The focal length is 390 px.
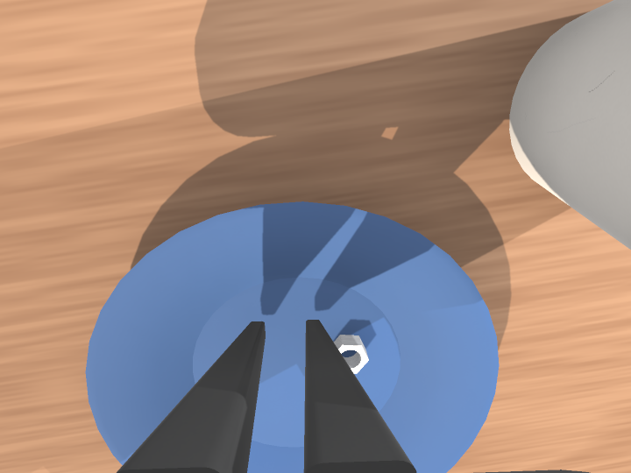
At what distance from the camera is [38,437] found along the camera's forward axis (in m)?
0.167

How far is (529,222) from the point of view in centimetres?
14.5

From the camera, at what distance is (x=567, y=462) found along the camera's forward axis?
192 millimetres

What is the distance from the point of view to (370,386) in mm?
163

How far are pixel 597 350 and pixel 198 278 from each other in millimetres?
168

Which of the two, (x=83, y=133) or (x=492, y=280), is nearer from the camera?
(x=83, y=133)

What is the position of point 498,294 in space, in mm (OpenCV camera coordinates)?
(72, 23, 155)

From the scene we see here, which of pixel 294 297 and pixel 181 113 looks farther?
pixel 294 297

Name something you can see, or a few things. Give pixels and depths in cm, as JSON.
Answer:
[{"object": "nut", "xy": [352, 344], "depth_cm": 14.7}, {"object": "plate", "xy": [284, 287], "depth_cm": 14.4}]

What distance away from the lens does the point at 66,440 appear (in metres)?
0.168

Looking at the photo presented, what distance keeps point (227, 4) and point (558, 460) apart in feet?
0.789

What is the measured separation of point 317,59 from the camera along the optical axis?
4.77 inches

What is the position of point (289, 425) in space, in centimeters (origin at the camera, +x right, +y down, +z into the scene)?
(-1.1, 8.1, 16.8)

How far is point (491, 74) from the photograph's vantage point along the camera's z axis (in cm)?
12.6

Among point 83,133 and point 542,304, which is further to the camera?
point 542,304

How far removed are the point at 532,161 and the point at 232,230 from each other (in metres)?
0.095

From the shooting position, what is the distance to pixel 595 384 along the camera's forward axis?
0.175 m

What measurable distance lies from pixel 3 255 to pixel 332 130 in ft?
0.401
